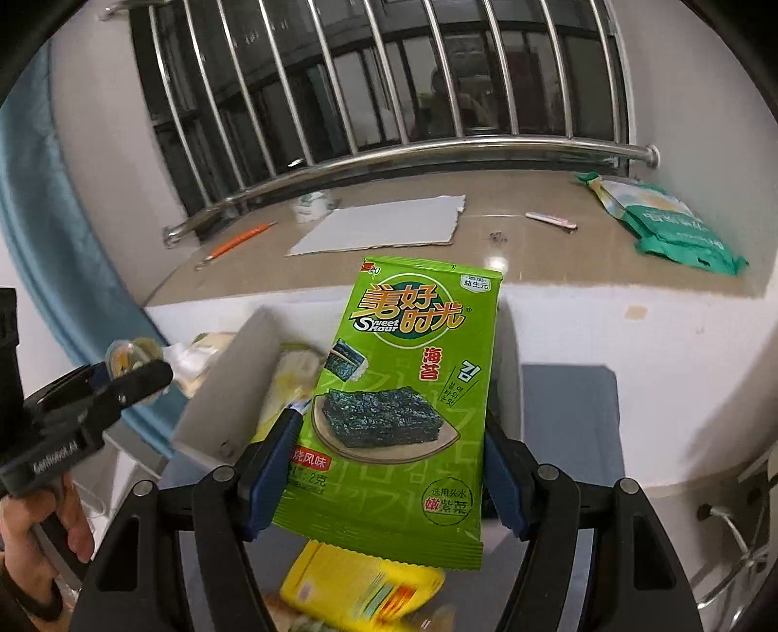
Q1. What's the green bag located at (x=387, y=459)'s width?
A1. About 6.6cm.

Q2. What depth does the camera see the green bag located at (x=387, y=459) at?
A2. About 9.9cm.

